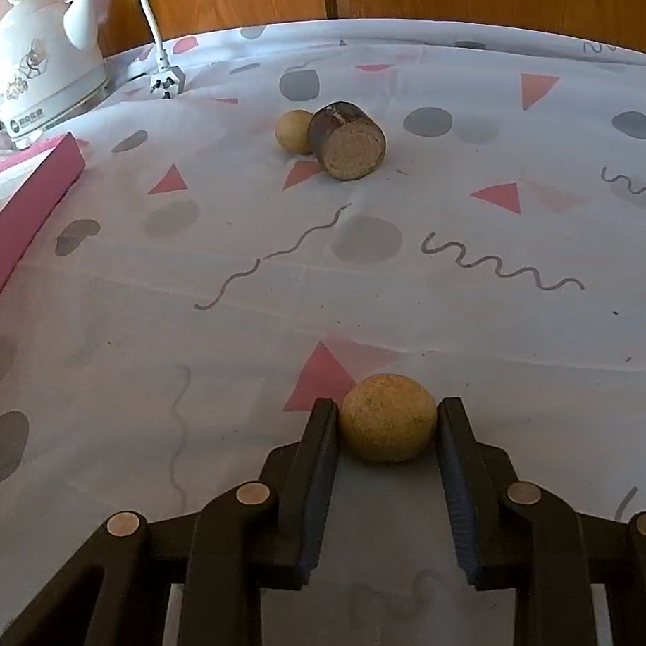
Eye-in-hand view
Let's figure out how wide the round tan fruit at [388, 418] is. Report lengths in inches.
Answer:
1.0 in
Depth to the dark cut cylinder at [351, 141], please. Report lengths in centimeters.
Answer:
19.8 cm
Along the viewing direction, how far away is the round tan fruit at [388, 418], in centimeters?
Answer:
10.6 cm
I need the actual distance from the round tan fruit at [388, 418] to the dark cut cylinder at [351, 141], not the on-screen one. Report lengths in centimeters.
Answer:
14.0 cm
